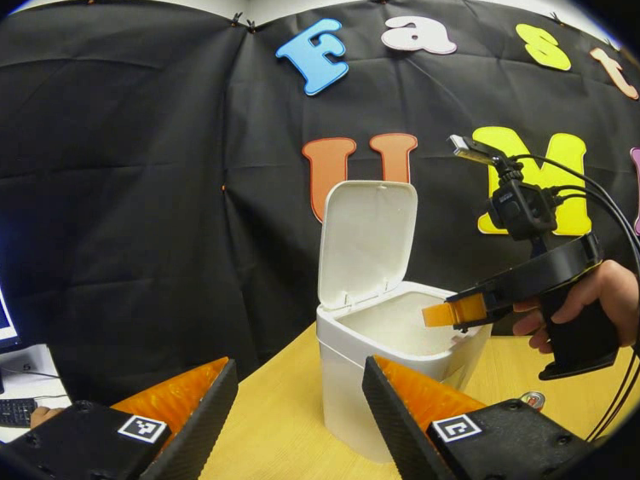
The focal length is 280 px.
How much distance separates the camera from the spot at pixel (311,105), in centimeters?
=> 72.4
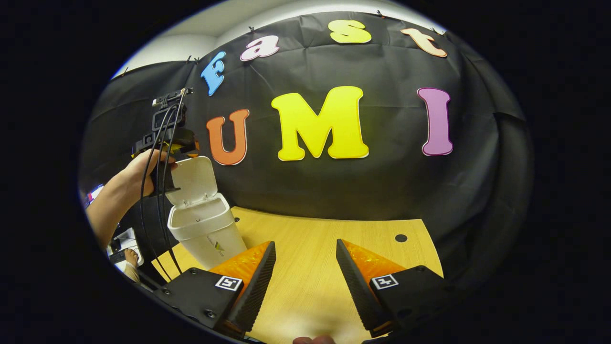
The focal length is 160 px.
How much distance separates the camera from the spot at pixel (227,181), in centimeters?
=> 75.9
